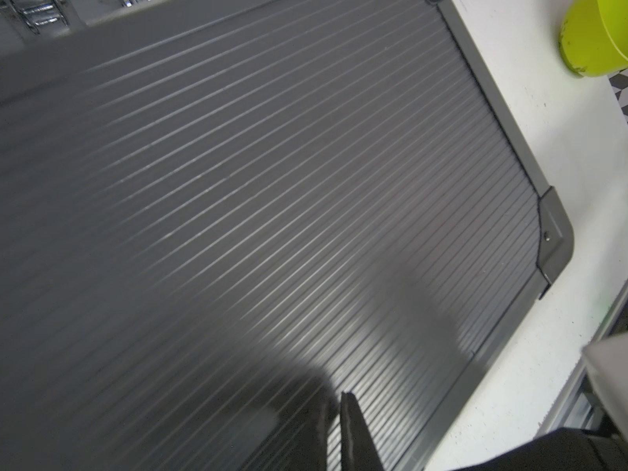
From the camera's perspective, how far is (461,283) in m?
0.146

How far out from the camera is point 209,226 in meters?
0.091

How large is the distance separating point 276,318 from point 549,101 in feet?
1.229

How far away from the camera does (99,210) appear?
0.079 metres

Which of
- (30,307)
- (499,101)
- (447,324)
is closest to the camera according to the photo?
(30,307)

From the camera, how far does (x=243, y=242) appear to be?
0.094m

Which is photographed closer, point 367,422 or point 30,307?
point 30,307

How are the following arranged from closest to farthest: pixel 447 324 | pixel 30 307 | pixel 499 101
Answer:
pixel 30 307
pixel 447 324
pixel 499 101

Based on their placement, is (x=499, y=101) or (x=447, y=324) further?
(x=499, y=101)

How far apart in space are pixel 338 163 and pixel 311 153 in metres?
0.014

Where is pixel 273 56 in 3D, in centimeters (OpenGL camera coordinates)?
(-1.7, 7.0, -11.0)

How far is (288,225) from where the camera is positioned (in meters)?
0.105

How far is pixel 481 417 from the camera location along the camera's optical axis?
0.173 m

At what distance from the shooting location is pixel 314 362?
110 millimetres

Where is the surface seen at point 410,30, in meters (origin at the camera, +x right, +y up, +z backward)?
(0.054, 0.108, -0.151)

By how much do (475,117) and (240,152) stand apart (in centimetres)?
15.1

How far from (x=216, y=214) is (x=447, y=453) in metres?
0.183

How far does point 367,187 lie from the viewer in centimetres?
12.4

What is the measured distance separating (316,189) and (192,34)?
71mm

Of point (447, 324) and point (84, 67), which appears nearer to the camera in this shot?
point (84, 67)

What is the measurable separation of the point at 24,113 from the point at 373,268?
13.0 cm

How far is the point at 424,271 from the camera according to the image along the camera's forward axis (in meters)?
0.133

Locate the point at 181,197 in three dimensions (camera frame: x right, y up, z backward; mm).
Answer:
(-45, 12, -89)
